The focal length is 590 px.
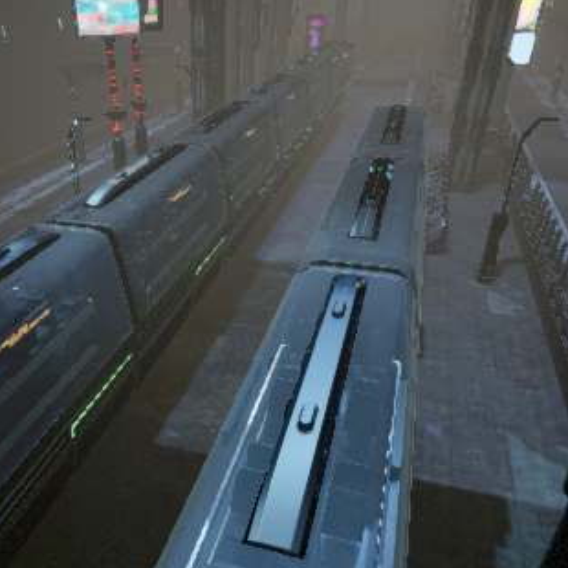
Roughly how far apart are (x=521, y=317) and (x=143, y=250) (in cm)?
1252

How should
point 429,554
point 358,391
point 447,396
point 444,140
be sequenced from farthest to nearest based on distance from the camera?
point 444,140
point 447,396
point 429,554
point 358,391

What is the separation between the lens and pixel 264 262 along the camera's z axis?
26.5 metres

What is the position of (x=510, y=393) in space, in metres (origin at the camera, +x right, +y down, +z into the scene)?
(5.95, 3.04, 16.77)

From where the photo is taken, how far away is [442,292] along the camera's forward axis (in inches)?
870

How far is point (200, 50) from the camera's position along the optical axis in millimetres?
31991

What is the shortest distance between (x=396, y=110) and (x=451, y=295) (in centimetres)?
736

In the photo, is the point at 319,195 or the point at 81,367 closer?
the point at 81,367

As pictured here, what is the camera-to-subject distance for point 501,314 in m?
20.8

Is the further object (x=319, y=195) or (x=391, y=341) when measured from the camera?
(x=319, y=195)

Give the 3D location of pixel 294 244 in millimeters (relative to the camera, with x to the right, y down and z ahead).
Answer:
(301, -1734, 28466)

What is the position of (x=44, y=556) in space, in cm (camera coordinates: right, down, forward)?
(-528, 603, 1177)

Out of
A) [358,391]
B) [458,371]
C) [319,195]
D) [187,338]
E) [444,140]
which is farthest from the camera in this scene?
[444,140]

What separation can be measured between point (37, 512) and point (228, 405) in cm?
698

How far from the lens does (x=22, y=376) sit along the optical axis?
10340mm

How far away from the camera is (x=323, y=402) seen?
729 centimetres

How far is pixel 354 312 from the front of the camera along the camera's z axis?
951 centimetres

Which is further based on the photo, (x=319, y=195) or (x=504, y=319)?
(x=319, y=195)

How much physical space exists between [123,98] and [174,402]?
4072cm

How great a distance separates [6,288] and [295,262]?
12309 millimetres

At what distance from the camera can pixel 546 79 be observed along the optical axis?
217 ft

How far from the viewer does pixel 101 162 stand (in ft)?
120

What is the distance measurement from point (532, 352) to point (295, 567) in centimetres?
1339
